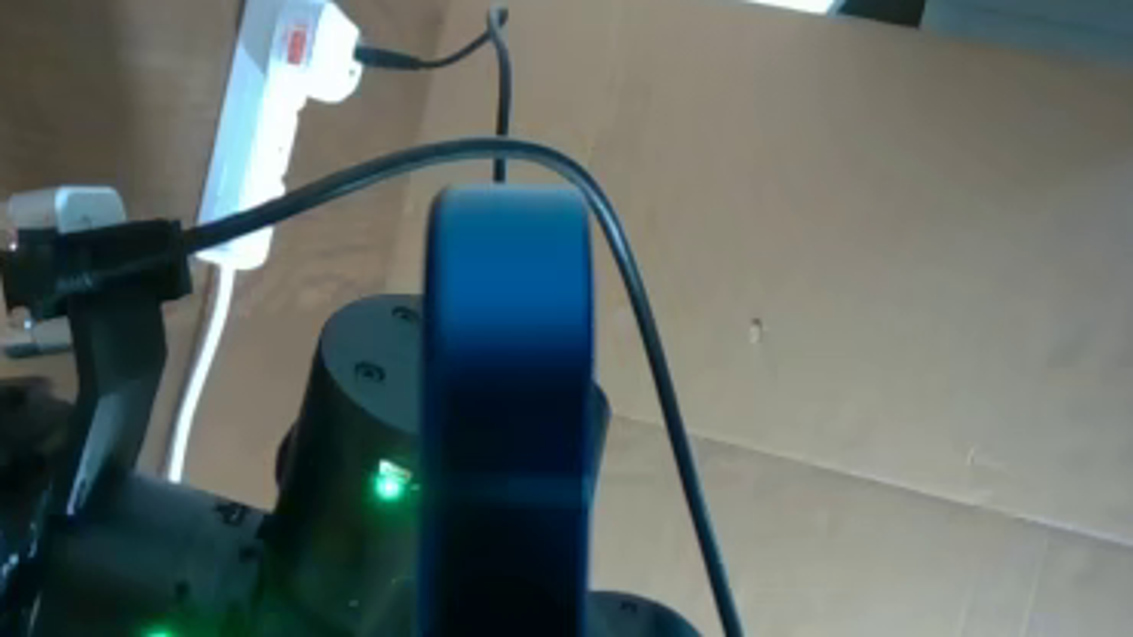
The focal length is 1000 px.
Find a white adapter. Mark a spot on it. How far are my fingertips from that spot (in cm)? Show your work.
Where the fingertips would meet: pixel (456, 635), depth ≈ 9.5 cm
White adapter: pixel (292, 65), depth ≈ 52.7 cm
Forward = object depth - fingertip depth = 52.7 - 9.5 = 43.2 cm
Right of the fingertips ≈ -9.1 cm
Down from the fingertips ≈ -14.9 cm
Straight-line distance = √(forward² + right² + down²) = √(43.2² + (-9.1)² + (-14.9)²) = 46.6 cm
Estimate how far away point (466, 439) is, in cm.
6.6
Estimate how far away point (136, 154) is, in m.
0.46
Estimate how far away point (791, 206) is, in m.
0.90
